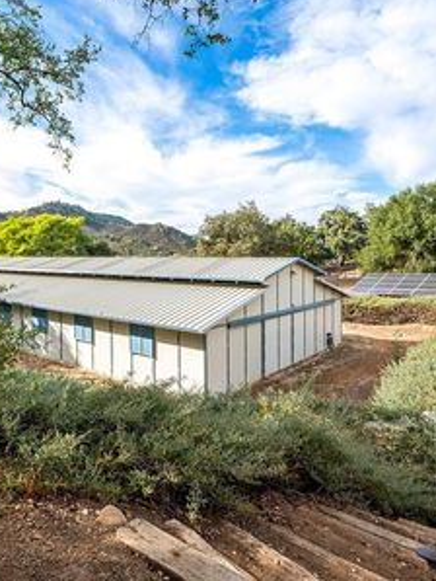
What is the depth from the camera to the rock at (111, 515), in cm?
255.9
